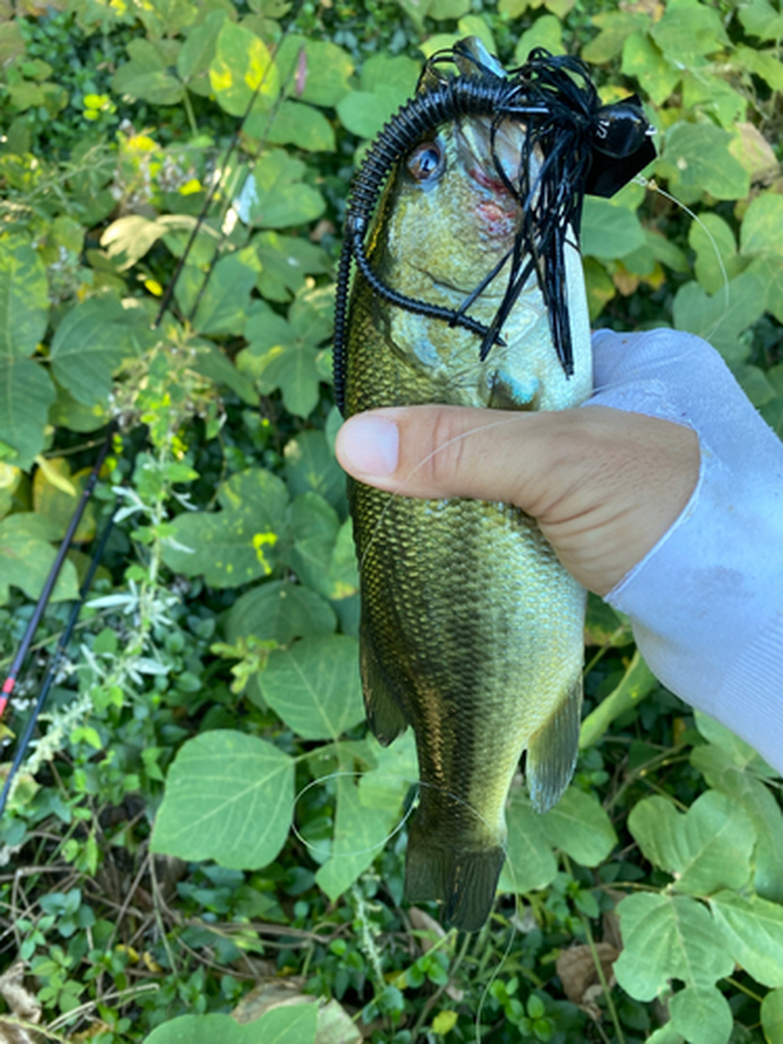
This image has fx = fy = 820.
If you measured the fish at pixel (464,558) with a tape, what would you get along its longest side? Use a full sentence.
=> The true length of the fish at pixel (464,558), not its pixel size, is 25.5 cm.
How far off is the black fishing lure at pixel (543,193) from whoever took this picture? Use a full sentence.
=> The black fishing lure at pixel (543,193) appears at a camera distance of 20.8 cm.
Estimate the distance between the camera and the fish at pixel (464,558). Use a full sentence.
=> The fish at pixel (464,558) has a depth from the camera of 23.4 cm.
